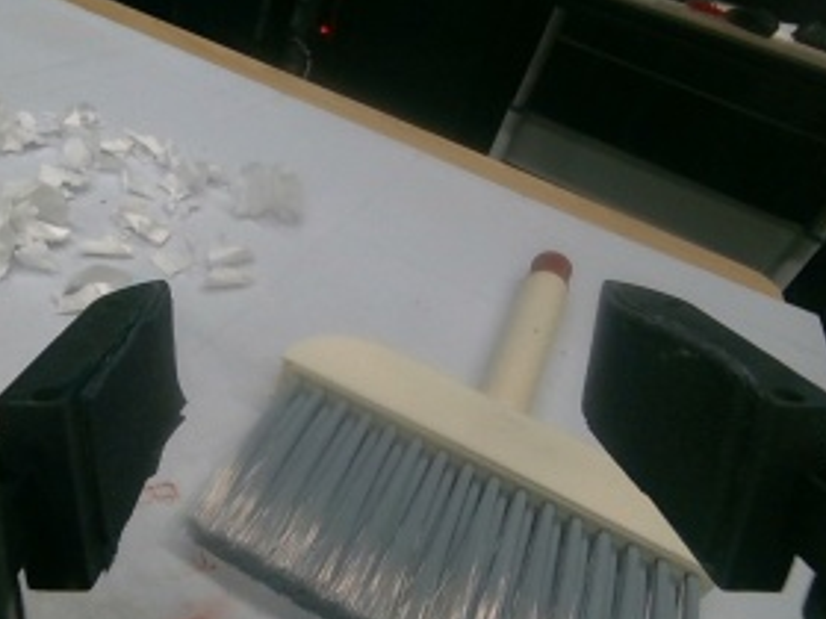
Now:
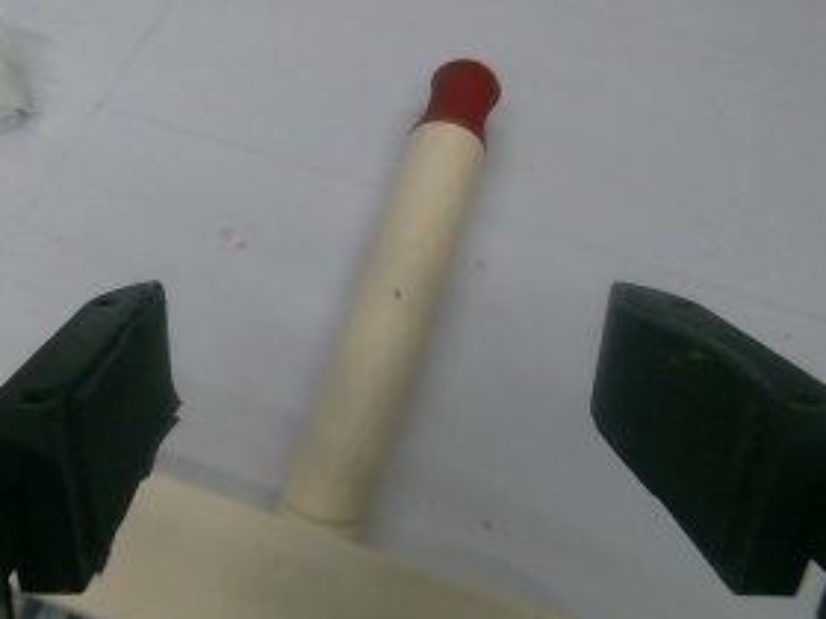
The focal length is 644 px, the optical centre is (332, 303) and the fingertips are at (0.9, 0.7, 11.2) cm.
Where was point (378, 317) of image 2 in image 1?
[522, 343]
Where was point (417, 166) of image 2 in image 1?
[536, 287]
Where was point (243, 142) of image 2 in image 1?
[422, 264]
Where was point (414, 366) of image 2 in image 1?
[541, 374]
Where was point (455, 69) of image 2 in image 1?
[550, 254]
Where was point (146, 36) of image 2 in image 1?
[363, 205]
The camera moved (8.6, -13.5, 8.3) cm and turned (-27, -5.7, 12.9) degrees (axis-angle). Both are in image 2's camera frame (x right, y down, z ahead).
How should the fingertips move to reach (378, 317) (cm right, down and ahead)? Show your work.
In image 1: (522, 343)
Lens distortion: small
Corrected for the turn = (522, 343) rotated by (27, 5.7, -12.9) degrees = (587, -39)
Shift in y = -39 - 317 = -356 px
Pixels from centre = -39 - 303 = -342 px
Depth = (focal length * move down - pixels from centre * move ahead) / shift = (644 * (-13.5) - (-342) * 8.3) / (-356) = (-8694 - (-2838.6)) / (-356) = -5855.4 / (-356) = 16.4 cm
Right of the camera = (x - centre x) * depth / focal length = (378 - 332) * 16.4 / 644 = 1.2 cm
Down from the camera = (y - centre y) * depth / focal length = (317 - 303) * 16.4 / 644 = 0.4 cm
From the fingertips = (right, down, depth) - fingertips = (1.2, 0.4, 16.4) - (0.9, 0.7, 11.2) = (0.3, -0.3, 5.2) cm
Between the fingers? no
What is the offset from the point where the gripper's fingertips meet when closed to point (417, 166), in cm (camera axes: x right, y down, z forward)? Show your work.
In image 1: (536, 287)
Lens distortion: small
Corrected for the turn = (536, 287) rotated by (27, 5.7, -12.9) degrees = (600, -118)
Shift in y = -118 - 166 = -284 px
Pixels from centre = -118 - 303 = -421 px
Depth = (focal length * move down - pixels from centre * move ahead) / shift = (644 * (-13.5) - (-421) * 8.3) / (-284) = (-8694 - (-3494.3)) / (-284) = -5199.7 / (-284) = 18.3 cm
Right of the camera = (x - centre x) * depth / focal length = (417 - 332) * 18.3 / 644 = 2.4 cm
Down from the camera = (y - centre y) * depth / focal length = (166 - 303) * 18.3 / 644 = -3.9 cm
From the fingertips = (right, down, depth) - fingertips = (2.4, -3.9, 18.3) - (0.9, 0.7, 11.2) = (1.5, -4.6, 7.1) cm
Between the fingers? no
